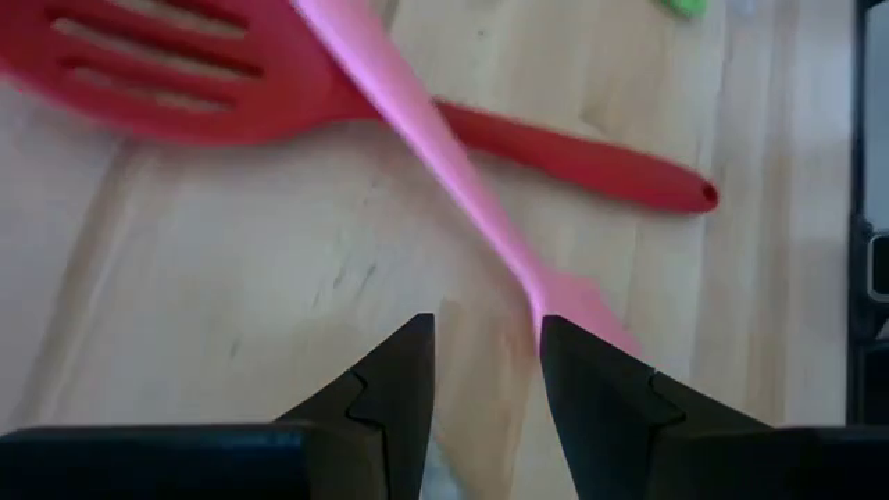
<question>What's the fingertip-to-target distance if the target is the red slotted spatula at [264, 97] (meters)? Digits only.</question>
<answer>0.089</answer>
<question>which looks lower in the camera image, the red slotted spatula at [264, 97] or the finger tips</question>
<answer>The finger tips.</answer>
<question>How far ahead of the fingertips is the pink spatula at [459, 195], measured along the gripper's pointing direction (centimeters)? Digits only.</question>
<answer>4.6</answer>
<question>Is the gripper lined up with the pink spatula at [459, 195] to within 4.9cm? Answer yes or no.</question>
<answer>Yes.</answer>
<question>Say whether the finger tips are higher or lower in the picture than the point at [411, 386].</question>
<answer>Higher.</answer>
